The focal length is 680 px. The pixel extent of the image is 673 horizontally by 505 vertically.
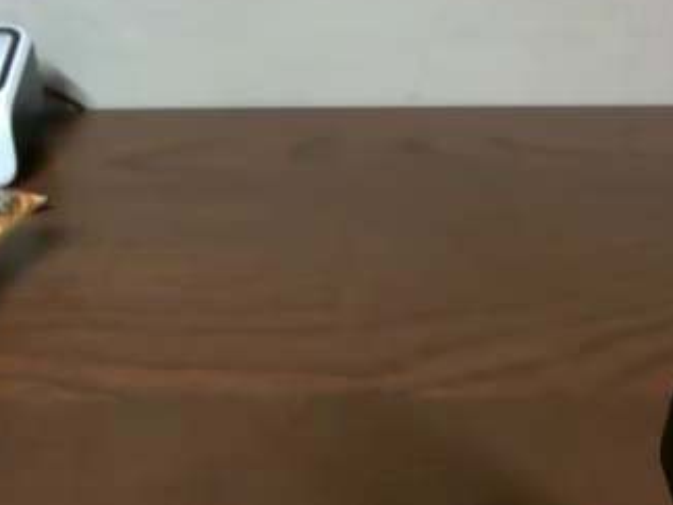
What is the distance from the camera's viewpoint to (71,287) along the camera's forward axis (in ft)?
1.256

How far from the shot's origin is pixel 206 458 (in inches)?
11.43

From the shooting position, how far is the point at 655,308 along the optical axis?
1.236ft

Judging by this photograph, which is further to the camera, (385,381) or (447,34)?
(447,34)

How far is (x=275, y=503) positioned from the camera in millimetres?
274

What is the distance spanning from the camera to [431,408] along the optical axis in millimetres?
316

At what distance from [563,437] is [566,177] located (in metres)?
0.247

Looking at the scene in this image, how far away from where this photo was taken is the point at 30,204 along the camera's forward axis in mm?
380

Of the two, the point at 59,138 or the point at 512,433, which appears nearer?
the point at 512,433

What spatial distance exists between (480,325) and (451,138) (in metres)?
0.229

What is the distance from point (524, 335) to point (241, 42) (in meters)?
0.353

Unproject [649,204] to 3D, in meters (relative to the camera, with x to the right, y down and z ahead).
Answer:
(0.213, -0.033, 0.466)

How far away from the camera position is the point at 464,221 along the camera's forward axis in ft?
1.461

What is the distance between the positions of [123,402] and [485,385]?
0.558 feet

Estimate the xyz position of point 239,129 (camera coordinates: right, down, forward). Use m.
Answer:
(-0.081, -0.103, 0.557)

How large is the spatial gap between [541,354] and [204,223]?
223 millimetres

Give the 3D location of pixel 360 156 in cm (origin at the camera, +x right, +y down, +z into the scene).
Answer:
(1.8, -7.4, 51.9)

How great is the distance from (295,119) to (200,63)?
97 millimetres

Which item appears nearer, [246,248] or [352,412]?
[352,412]

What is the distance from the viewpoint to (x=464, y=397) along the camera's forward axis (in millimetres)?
321

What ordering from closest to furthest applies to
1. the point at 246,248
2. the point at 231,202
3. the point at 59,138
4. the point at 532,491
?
1. the point at 532,491
2. the point at 246,248
3. the point at 231,202
4. the point at 59,138

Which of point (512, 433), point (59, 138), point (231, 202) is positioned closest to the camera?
point (512, 433)

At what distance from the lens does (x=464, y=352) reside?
1.135 ft
